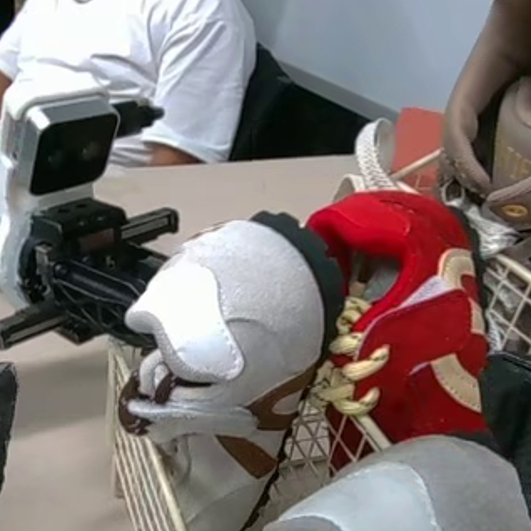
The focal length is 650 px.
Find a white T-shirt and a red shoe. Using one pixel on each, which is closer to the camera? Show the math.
White T-shirt: pixel (162, 32), depth: about 95.0 cm
Red shoe: pixel (408, 349), depth: about 22.3 cm
Depths: 22.3 < 95.0
Answer: red shoe
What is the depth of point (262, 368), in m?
0.205
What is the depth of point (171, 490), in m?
0.223
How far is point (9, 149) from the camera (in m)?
0.289
